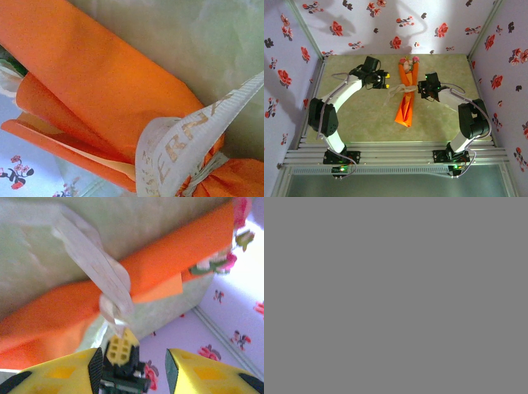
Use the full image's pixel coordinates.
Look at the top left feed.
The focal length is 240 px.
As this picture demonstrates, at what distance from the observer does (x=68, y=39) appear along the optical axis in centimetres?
17.3

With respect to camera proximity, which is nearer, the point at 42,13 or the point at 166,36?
the point at 166,36

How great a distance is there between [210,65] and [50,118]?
12.1 centimetres

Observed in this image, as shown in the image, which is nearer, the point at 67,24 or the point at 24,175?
the point at 67,24

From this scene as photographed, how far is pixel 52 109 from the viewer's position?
0.592 feet

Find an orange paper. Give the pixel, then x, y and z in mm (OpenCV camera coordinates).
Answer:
(82, 58), at (-33, -26, 165)

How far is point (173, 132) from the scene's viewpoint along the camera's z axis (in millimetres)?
92

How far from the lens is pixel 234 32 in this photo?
4.84 inches

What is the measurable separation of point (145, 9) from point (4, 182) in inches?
22.22

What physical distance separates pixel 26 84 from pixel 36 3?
0.198 ft

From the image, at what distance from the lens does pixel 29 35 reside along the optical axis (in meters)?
0.18

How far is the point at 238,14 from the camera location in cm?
11.7

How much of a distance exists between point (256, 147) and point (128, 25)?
0.12 meters

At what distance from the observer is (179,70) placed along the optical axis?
0.16 meters

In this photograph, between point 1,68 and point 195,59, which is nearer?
point 195,59

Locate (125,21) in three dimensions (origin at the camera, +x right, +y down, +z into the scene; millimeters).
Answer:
(-4, -57, 181)

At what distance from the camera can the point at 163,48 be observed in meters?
0.17

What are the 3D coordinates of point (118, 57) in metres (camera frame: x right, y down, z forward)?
(-0.008, -0.027, 0.161)
